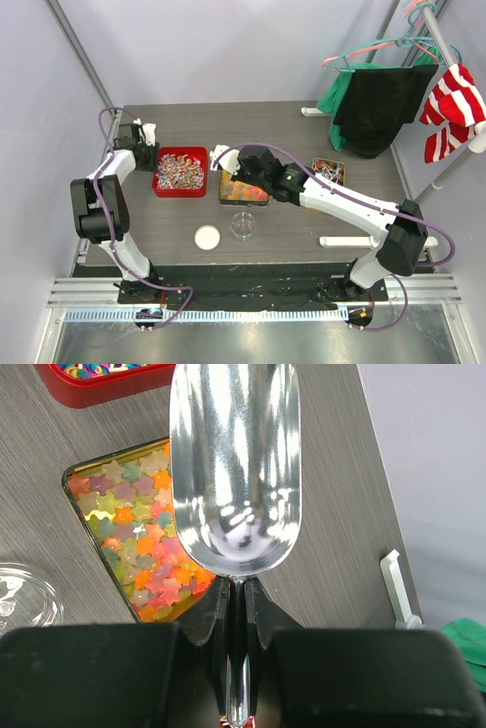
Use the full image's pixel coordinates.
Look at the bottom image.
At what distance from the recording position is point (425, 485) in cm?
52.0

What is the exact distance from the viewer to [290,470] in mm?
127

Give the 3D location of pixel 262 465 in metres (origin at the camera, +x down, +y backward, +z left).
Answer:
(-0.033, -0.124, -0.008)

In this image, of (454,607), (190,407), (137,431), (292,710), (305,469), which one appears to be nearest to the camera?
(292,710)

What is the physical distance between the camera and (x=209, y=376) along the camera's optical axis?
108 mm

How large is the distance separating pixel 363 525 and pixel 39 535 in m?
0.482

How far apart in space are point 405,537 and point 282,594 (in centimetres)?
33.2

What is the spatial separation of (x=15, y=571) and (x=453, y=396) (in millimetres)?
587

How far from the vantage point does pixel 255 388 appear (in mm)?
109

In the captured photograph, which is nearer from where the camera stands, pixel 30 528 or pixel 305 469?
pixel 30 528

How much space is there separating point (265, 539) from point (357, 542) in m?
0.444

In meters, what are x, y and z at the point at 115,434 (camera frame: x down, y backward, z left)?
(-0.114, -0.302, 0.132)

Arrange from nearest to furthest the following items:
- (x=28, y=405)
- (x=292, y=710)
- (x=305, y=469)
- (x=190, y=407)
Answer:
(x=292, y=710) → (x=190, y=407) → (x=28, y=405) → (x=305, y=469)

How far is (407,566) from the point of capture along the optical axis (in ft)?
2.049

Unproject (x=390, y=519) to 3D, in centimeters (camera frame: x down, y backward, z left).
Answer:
(-5.2, -58.1, -28.8)

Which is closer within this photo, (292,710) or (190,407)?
(292,710)

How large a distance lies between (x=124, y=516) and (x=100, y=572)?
6.3 cm

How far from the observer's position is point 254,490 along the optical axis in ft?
0.413

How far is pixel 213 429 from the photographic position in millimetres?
112

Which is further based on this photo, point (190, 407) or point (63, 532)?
point (63, 532)

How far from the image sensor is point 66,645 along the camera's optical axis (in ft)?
0.110

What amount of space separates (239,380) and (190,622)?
8.7cm

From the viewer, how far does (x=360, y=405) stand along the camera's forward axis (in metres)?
0.512
